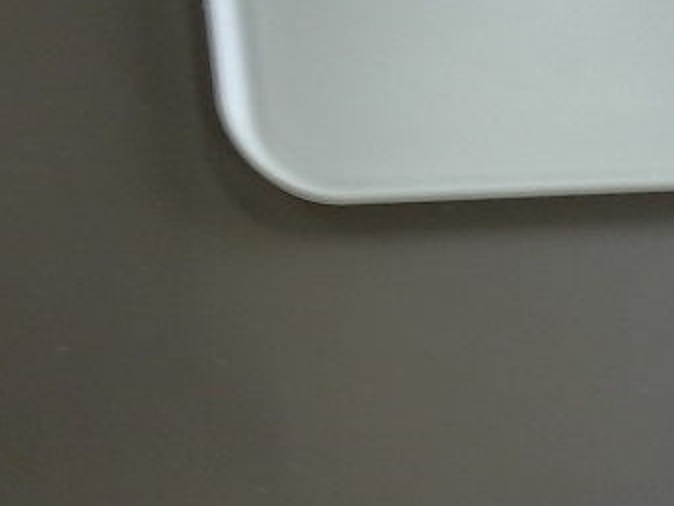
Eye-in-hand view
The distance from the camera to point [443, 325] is 299 mm.
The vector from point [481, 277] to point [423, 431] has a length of 55 mm.
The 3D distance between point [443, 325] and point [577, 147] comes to 81 mm.
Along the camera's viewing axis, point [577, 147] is 320 mm out.
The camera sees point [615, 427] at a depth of 294 mm.
